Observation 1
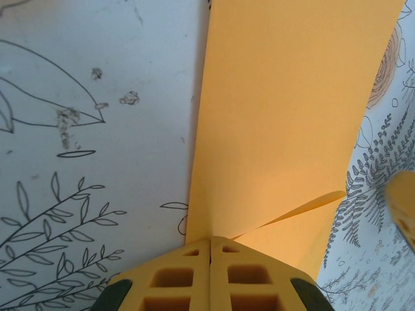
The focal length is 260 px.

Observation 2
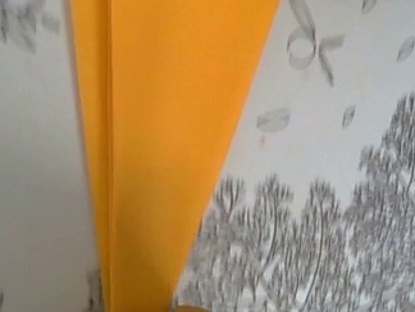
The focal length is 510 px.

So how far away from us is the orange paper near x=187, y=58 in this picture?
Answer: 8.5 cm
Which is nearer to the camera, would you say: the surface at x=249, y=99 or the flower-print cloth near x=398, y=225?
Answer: the surface at x=249, y=99
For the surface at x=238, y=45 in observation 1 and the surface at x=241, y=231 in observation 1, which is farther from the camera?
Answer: the surface at x=241, y=231 in observation 1
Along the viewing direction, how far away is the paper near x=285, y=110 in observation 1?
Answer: 9.3 cm
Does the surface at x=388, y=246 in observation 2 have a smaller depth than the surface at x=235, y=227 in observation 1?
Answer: no
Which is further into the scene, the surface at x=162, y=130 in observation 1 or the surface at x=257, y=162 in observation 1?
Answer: the surface at x=257, y=162 in observation 1
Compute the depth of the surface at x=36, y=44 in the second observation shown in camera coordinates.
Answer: 7.4 cm
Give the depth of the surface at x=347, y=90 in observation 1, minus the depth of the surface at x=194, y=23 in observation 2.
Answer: 2.6 cm
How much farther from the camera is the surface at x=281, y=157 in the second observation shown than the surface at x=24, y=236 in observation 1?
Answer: 4.4 cm
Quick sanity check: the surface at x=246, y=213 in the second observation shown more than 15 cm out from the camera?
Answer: no
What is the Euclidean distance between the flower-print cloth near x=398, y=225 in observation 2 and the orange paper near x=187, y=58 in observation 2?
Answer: 7.0 cm
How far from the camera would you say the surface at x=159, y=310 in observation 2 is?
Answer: 9.2 cm
